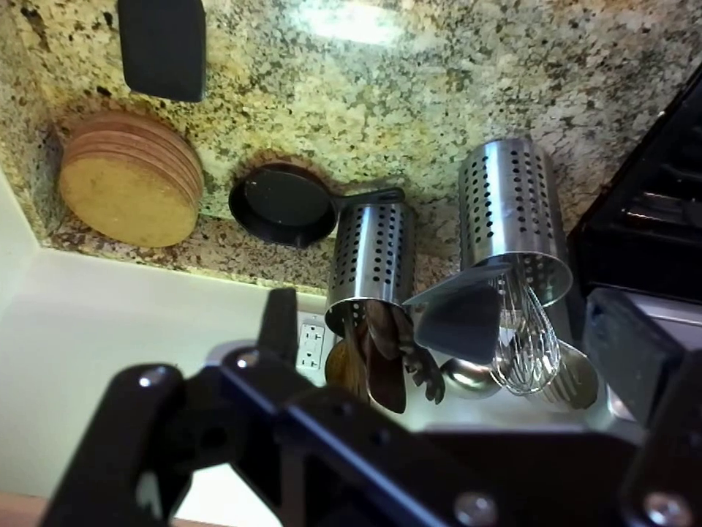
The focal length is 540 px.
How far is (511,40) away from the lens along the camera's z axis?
1.882ft

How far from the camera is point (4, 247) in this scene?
706 mm

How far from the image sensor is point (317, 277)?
2.669 ft

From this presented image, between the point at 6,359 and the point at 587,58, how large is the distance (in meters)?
0.790

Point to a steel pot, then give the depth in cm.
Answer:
[512,197], 61.1 cm

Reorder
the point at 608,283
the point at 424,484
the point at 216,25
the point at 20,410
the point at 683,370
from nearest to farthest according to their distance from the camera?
the point at 424,484, the point at 683,370, the point at 216,25, the point at 20,410, the point at 608,283

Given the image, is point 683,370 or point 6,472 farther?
point 6,472

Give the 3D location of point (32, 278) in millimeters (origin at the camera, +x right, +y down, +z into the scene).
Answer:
(-456, 22, 763)

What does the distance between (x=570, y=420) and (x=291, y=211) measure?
49.9 cm

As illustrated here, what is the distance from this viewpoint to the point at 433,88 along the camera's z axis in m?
0.629

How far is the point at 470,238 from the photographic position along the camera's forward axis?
62.0cm

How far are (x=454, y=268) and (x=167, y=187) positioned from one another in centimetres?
45.8

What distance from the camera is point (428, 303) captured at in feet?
1.779

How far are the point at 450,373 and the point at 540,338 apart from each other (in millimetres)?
111

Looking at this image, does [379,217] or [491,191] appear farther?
[379,217]

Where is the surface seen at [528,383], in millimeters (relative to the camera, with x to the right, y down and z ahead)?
(212, 143, 644)

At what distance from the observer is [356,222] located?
75.3 cm

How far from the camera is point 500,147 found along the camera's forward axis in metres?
0.663
